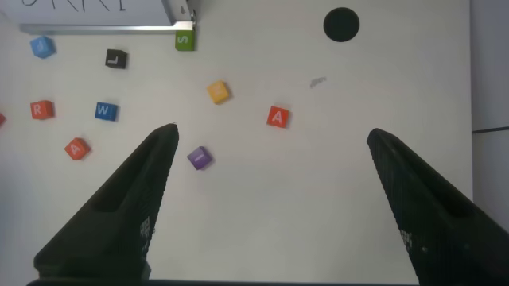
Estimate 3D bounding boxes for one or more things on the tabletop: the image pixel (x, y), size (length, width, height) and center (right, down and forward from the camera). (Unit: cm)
green letter cube: [184, 40], [3.2, 3.2, 1.7], [-11.9, -17.5, 44.8] cm
black letter cube: [114, 59], [3.2, 3.1, 1.6], [-24.5, -14.8, 45.9] cm
dark blue letter cube: [104, 111], [3.2, 2.9, 1.5], [-26.3, -5.6, 45.8] cm
light blue letter cube: [43, 47], [3.6, 3.5, 1.5], [-39.0, -17.6, 47.3] cm

